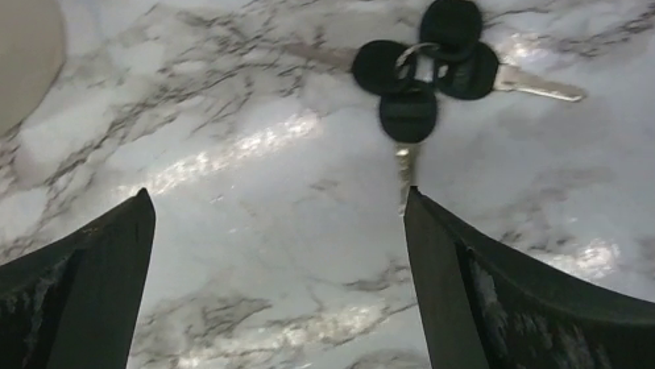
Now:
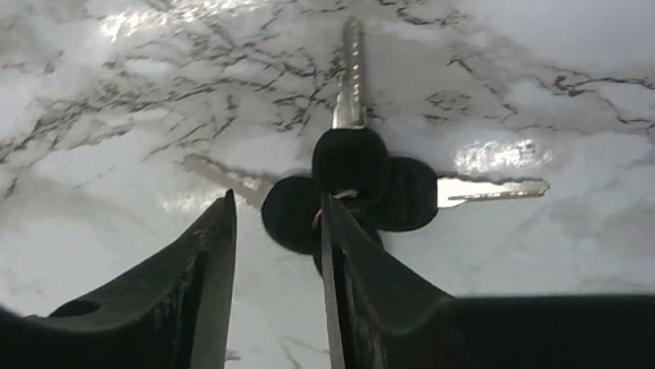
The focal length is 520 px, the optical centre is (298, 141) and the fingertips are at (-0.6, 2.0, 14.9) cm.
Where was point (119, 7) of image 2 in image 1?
[168, 28]
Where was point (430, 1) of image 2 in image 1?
out of view
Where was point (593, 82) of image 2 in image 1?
[500, 16]
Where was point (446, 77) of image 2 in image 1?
[395, 32]
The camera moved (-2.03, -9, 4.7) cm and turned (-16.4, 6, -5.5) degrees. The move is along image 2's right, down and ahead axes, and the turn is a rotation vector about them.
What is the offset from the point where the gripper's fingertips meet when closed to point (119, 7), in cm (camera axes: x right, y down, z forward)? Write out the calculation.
Same point in image 1: (168, 28)
Lens distortion: small
With the camera's turn undone = (168, 28) rotated by (16.4, -6, 5.5) degrees = (110, -168)
Shift in y = -168 − 7 = -175 px
Pixels from centre = -168 − 141 = -309 px
Depth = (focal length × move down − pixels from centre × move ahead) / shift = (520 × (-9) − (-309) × 4.7) / (-175) = (-4680 − (-1452.3)) / (-175) = -3227.7 / (-175) = 18.4 cm
Right of the camera = (x − centre x) × depth / focal length = (119 − 298) × 18.4 / 520 = -6.3 cm
Down from the camera = (y − centre y) × depth / focal length = (7 − 141) × 18.4 / 520 = -4.7 cm
From the fingertips = (right, down, depth) − fingertips = (-6.3, -4.7, 18.4) − (-0.6, 2.0, 14.9) = (-5.7, -6.7, 3.5) cm
Would closing now pinch that exact spot? no
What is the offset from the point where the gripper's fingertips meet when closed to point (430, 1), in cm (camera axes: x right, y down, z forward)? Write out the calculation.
Same point in image 1: out of view, so can't triangulate
Depth ≈ 16.4 cm
Right of the camera = (x − centre x) × depth / focal length = (430 − 298) × 16.4 / 520 = 4.2 cm
Down from the camera = (y − centre y) × depth / focal length = (1 − 141) × 16.4 / 520 = -4.4 cm
From the fingertips = (right, down, depth) − fingertips = (4.2, -4.4, 16.4) − (-0.6, 2.0, 14.9) = (4.8, -6.4, 1.5) cm
Would closing now pinch that exact spot? no
